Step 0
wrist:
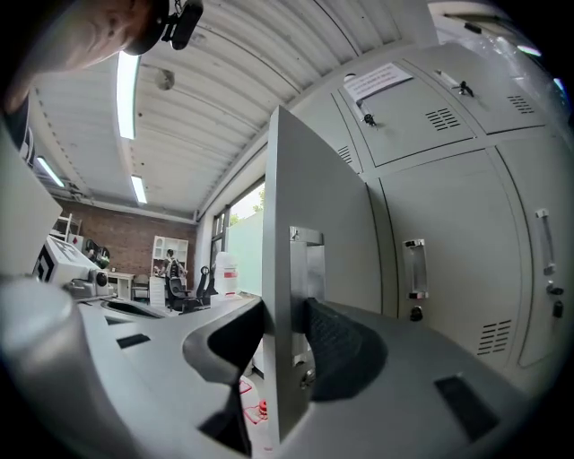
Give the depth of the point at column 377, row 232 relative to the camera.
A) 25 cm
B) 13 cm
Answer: A) 25 cm
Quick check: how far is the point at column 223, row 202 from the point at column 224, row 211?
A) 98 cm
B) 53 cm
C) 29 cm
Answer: C) 29 cm
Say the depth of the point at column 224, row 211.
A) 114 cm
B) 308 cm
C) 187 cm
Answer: B) 308 cm
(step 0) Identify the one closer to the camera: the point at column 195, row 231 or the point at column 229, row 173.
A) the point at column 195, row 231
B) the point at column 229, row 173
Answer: B) the point at column 229, row 173
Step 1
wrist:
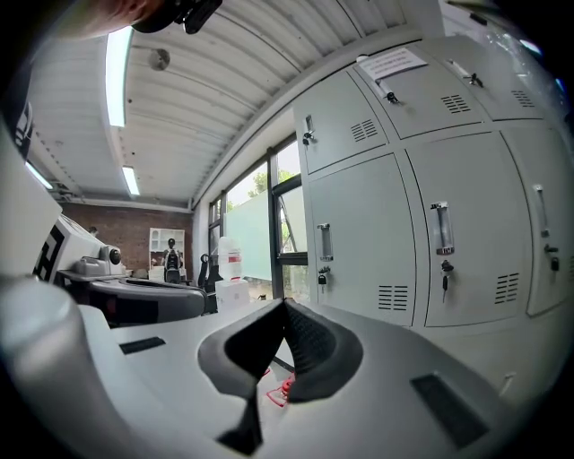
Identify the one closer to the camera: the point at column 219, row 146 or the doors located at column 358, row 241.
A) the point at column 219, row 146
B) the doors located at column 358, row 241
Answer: B) the doors located at column 358, row 241
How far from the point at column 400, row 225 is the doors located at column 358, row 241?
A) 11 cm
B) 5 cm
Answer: A) 11 cm
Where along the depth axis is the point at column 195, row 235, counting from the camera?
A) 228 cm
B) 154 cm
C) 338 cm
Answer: C) 338 cm
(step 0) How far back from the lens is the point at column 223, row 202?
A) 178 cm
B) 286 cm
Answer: B) 286 cm
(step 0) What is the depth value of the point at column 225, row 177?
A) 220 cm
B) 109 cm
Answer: A) 220 cm
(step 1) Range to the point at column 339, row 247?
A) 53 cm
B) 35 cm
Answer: B) 35 cm
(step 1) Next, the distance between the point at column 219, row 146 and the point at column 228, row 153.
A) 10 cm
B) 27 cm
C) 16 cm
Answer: B) 27 cm
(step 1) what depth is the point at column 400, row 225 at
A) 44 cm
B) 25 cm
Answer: B) 25 cm
